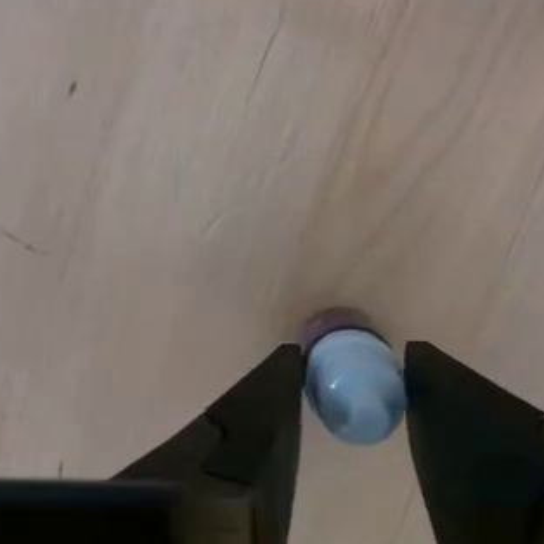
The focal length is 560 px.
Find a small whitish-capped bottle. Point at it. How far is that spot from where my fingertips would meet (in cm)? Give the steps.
Where the fingertips would meet: at (335, 368), depth: about 11.0 cm
Small whitish-capped bottle: at (352, 392), depth: about 9.0 cm
Ahead = object depth - fingertip depth = 9.0 - 11.0 = -2.0 cm
Right of the fingertips: about 0.1 cm
Down from the fingertips: about 0.0 cm
Straight-line distance = sqrt(ahead^2 + right^2 + down^2) = sqrt((-2.0)^2 + 0.1^2 + 0.0^2) = 2.0 cm
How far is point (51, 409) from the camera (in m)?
0.13
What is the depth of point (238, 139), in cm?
12.5
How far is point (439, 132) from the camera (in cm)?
12.6
